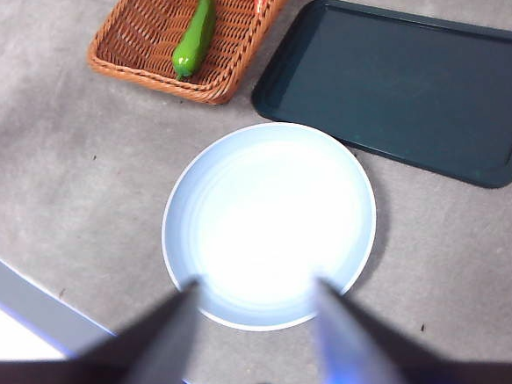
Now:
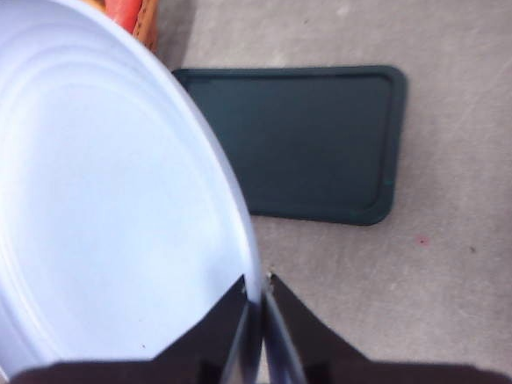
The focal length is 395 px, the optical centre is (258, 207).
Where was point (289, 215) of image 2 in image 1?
[406, 160]
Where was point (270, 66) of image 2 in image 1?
[419, 13]
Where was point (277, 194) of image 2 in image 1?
[399, 138]
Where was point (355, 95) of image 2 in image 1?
[504, 59]
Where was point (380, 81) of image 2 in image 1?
out of view
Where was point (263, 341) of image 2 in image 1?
on the gripper
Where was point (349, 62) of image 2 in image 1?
[504, 27]
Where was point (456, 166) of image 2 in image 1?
out of view
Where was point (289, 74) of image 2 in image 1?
[438, 24]
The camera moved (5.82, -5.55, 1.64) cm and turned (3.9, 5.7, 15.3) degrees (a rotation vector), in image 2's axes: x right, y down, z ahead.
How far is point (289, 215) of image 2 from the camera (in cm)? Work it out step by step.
Same point in image 1: (406, 160)
Lens distortion: small
With the camera's turn undone = (406, 160) rotated by (-3.9, -5.7, -15.3) degrees = (349, 157)
Parallax in x = 349 - 289 = 60 px
Pixels from centre = 349 - 258 = 91 px
Depth = (focal length * move right - pixels from centre * move ahead) / parallax = (395 * 5.82 - 91 * 1.64) / 60 = (2298.9 - 149.24) / 60 = 2149.66 / 60 = 35.8 cm
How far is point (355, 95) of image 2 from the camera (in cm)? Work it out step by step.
Same point in image 1: (504, 59)
Lens distortion: small
With the camera's turn undone = (504, 59) rotated by (-3.9, -5.7, -15.3) degrees = (408, 45)
Parallax in x = 408 - 355 = 53 px
Pixels from centre = 408 - 258 = 150 px
Depth = (focal length * move right - pixels from centre * move ahead) / parallax = (395 * 5.82 - 150 * 1.64) / 53 = (2298.9 - 246) / 53 = 2052.9 / 53 = 38.7 cm
